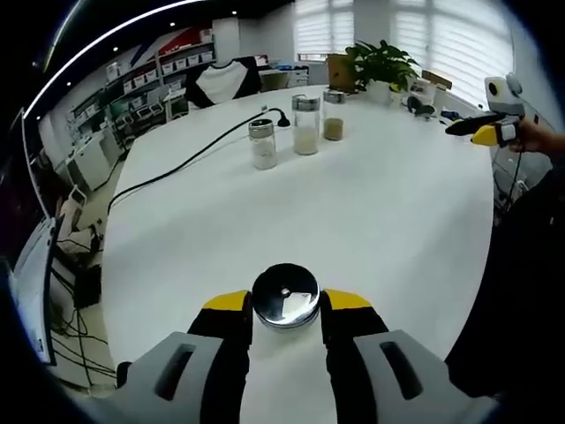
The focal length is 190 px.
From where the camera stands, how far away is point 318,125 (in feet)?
1.135

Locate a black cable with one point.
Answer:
(189, 158)

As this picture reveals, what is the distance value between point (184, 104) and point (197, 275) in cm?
365.3

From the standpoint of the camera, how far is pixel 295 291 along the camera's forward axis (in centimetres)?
10.4

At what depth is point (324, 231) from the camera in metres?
0.241

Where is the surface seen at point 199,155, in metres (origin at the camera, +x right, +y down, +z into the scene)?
(-0.225, -0.139, 0.415)

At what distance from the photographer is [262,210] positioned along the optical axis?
0.895 feet

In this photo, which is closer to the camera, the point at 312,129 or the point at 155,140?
the point at 312,129

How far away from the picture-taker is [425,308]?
0.496 ft

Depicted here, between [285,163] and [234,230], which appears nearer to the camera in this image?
[234,230]

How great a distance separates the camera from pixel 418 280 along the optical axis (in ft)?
0.583

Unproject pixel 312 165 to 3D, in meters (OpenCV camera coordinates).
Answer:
(0.045, -0.087, 0.351)

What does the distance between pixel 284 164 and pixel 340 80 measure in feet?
2.835

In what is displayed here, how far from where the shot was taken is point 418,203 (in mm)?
268

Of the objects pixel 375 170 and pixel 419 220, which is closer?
pixel 419 220

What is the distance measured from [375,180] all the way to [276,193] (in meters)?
0.183

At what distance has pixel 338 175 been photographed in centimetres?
32.7

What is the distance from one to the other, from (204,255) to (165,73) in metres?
4.869
